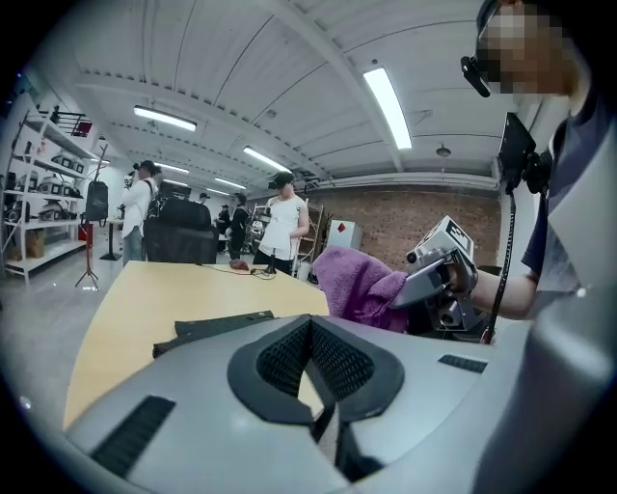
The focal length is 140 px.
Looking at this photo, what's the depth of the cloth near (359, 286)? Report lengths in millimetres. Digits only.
156
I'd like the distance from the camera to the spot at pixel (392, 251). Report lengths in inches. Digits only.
105.0
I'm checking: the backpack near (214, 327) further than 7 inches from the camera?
yep
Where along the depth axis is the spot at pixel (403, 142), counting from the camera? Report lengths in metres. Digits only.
1.464
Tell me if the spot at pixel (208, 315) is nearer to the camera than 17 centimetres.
nope
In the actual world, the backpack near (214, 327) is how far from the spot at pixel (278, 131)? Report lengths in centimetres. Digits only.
316.6
